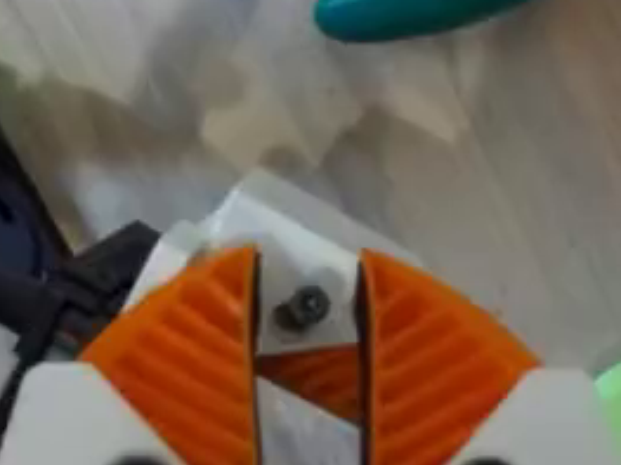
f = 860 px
Relative to the camera, point column 596, row 251 sits at a depth of 354 millimetres.
In the real scene, point column 515, row 105 and point column 480, row 430 are separated by 242 millimetres, point to point.
Point column 518, row 93 lies at roughly 344 millimetres from the camera.
Point column 515, row 105 lies at roughly 345 millimetres from the camera.
The Euclidean distance from point column 518, row 93 to point column 12, row 324 measures 216 millimetres.
